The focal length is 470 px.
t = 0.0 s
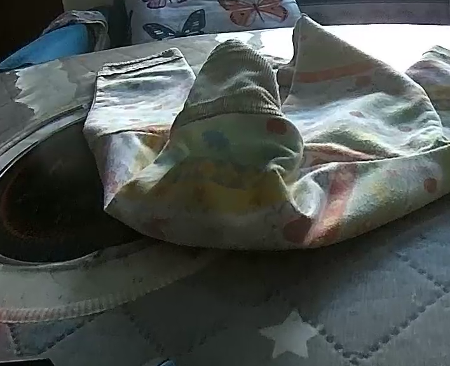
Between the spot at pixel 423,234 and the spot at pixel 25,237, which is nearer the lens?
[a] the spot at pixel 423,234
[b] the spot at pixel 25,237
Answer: a
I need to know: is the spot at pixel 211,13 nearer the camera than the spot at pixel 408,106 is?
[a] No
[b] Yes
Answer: a
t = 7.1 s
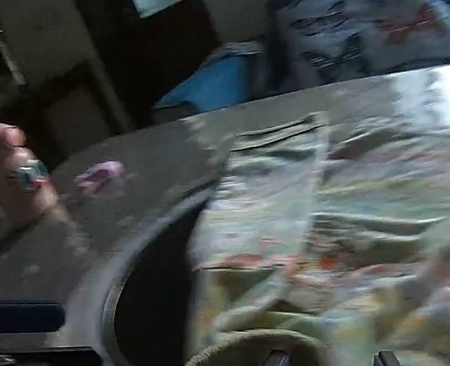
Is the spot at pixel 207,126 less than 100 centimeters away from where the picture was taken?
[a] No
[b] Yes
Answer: b
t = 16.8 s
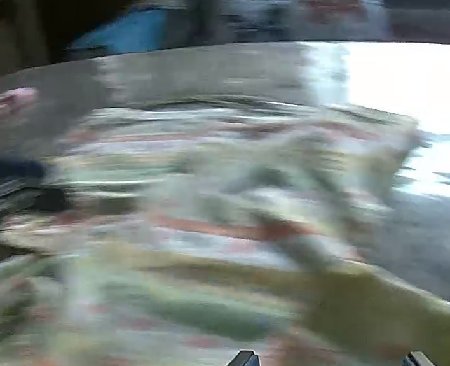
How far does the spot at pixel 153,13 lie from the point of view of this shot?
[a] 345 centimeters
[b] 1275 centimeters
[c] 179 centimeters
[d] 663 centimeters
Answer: c
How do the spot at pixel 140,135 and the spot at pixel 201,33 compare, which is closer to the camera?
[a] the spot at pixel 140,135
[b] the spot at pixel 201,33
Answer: a
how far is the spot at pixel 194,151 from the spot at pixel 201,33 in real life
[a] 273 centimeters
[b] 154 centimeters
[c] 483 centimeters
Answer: b
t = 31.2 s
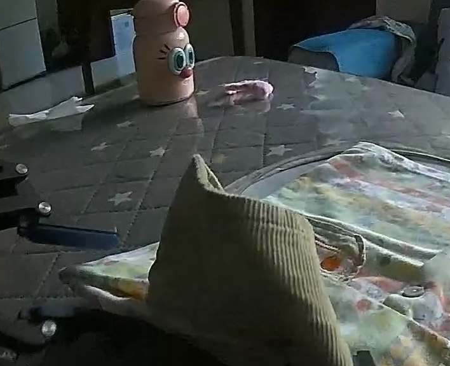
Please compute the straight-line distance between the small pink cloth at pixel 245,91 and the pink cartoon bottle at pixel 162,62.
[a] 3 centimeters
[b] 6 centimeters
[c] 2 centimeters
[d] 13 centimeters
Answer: d
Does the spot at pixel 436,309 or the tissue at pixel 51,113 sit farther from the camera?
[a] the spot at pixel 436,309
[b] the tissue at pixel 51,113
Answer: b
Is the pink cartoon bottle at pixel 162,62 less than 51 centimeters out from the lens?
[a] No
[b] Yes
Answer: a
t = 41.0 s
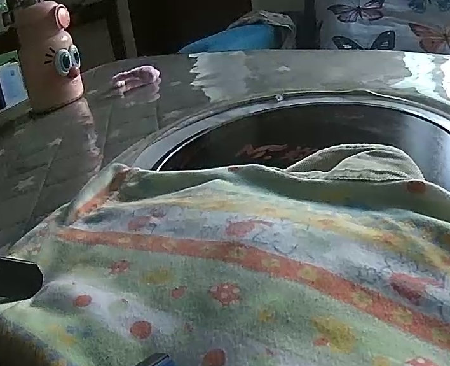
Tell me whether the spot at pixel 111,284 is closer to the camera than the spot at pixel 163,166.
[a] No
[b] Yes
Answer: b
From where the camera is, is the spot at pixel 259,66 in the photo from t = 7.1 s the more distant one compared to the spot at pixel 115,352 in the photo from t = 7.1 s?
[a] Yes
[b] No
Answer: a
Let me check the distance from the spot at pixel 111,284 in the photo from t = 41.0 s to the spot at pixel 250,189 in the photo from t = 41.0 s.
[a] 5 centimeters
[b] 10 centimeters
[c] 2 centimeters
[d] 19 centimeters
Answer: b
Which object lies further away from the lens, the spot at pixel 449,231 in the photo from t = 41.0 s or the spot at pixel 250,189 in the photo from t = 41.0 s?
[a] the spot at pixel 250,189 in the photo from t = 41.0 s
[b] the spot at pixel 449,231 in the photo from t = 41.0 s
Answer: a
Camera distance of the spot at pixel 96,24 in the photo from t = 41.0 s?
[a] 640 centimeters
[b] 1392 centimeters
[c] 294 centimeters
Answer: c
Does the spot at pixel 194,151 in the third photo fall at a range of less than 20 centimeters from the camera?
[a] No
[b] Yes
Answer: a
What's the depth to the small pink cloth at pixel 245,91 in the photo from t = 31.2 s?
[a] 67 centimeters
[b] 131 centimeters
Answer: a
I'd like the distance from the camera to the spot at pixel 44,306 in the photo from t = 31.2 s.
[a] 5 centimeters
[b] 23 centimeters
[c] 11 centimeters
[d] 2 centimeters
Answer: b
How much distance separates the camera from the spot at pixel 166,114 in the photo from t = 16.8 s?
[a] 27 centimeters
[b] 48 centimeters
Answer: b
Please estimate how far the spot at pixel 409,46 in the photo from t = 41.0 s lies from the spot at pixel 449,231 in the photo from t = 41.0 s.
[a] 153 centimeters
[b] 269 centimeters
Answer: a
